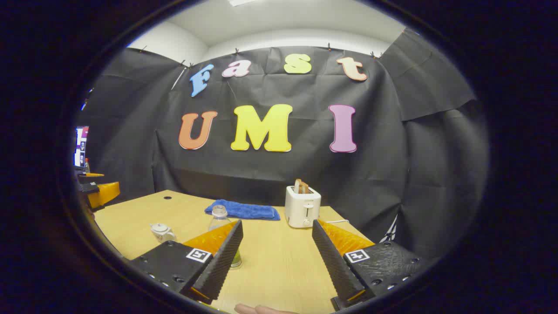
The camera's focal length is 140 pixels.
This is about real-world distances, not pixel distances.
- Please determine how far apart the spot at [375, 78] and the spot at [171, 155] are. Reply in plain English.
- Taking depth into account, the spot at [375, 78] and the spot at [171, 155] are 1.656 meters apart.
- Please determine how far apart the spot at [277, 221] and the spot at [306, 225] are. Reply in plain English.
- Taking depth into account, the spot at [277, 221] and the spot at [306, 225] are 0.149 meters apart.
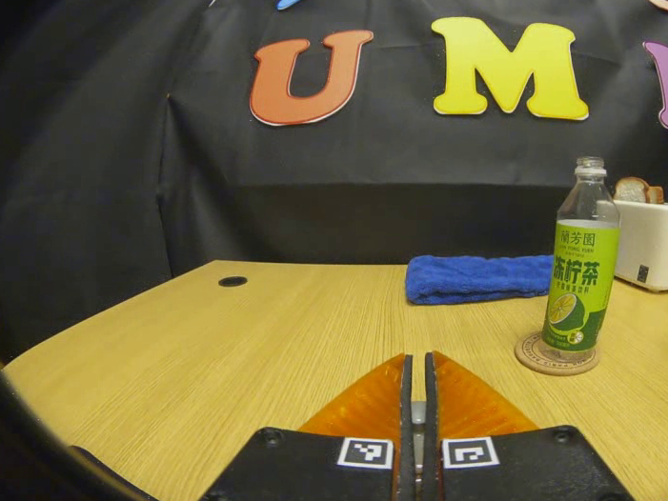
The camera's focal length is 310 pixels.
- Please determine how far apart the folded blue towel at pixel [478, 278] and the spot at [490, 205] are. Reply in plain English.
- Taking depth into account, the folded blue towel at pixel [478, 278] and the spot at [490, 205] are 0.206 meters apart.
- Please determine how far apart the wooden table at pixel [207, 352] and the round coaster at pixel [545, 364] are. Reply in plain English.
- Taking depth into account, the wooden table at pixel [207, 352] and the round coaster at pixel [545, 364] are 0.324 meters apart.
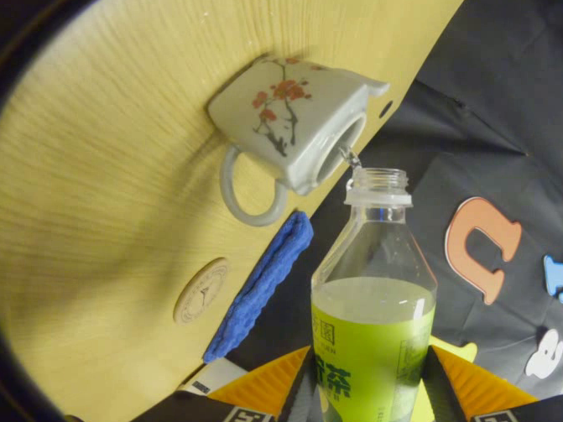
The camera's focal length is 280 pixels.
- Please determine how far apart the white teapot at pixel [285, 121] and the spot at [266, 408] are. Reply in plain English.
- Taking depth into account, the white teapot at pixel [285, 121] and the spot at [266, 408] are 0.132 meters apart.
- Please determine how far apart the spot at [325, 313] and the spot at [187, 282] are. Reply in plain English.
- Taking depth into account, the spot at [325, 313] and the spot at [187, 282] are 0.193 meters apart.
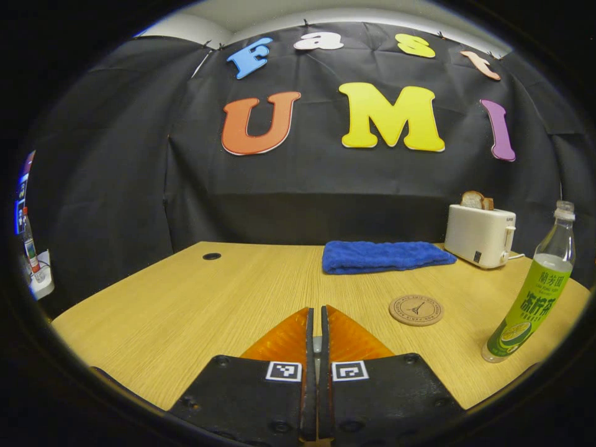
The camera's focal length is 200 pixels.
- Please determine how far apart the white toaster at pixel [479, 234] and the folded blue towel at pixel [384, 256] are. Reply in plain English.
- Taking depth into account, the white toaster at pixel [479, 234] and the folded blue towel at pixel [384, 256] are 0.246 meters apart.
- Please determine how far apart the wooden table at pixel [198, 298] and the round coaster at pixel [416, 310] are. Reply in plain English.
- Taking depth into account, the wooden table at pixel [198, 298] and the round coaster at pixel [416, 310] are 0.348 meters apart.
